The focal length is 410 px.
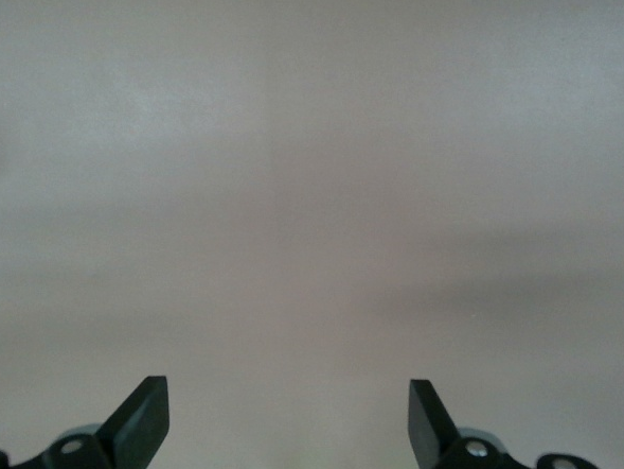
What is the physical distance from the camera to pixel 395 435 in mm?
633

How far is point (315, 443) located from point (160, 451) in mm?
247

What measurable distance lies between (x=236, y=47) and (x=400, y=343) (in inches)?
18.41

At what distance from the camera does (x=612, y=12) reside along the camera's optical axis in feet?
1.668

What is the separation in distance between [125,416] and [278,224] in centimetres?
45.6

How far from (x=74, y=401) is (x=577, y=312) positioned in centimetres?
77.2

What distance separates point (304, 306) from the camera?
596 millimetres

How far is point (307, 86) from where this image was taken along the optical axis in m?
0.536

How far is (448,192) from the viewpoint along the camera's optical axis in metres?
0.558

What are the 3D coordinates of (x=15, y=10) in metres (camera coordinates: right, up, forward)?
(-0.379, 0.286, 0.529)

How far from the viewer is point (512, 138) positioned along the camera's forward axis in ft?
1.777

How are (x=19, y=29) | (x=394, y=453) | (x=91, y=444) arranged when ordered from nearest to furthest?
(x=91, y=444) < (x=19, y=29) < (x=394, y=453)

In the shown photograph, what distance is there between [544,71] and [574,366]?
427 millimetres

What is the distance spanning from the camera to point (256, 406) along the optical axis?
63.0 centimetres

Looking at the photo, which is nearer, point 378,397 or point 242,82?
point 242,82

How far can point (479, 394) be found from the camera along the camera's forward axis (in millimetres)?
615

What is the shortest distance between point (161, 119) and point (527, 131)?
19.20 inches

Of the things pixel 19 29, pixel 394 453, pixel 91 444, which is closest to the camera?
pixel 91 444

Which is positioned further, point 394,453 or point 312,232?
point 394,453

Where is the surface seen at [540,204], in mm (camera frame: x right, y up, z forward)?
(316, 42, 557)

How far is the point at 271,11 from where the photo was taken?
1.704 ft

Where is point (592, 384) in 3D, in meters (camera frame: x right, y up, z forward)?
(0.425, -0.227, 0.606)
